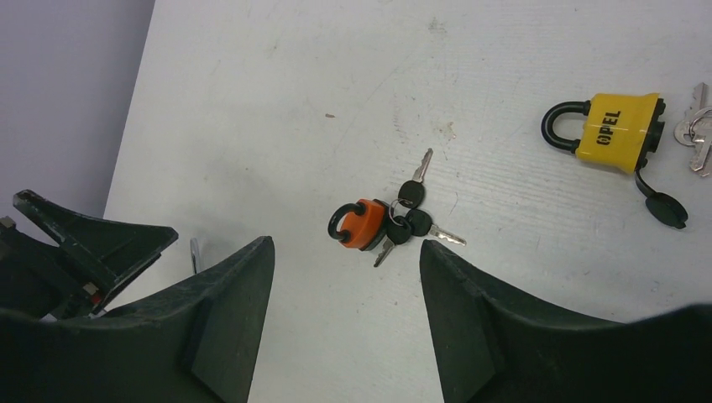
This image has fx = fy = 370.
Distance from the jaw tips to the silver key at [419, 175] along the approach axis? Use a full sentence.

The silver key at [419, 175] lies ahead of the gripper tips, along the gripper axis, by 14.0 centimeters.

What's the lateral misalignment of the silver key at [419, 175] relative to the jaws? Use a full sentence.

To line the gripper up with the silver key at [419, 175], it needs to move 6.1 centimeters to the right.

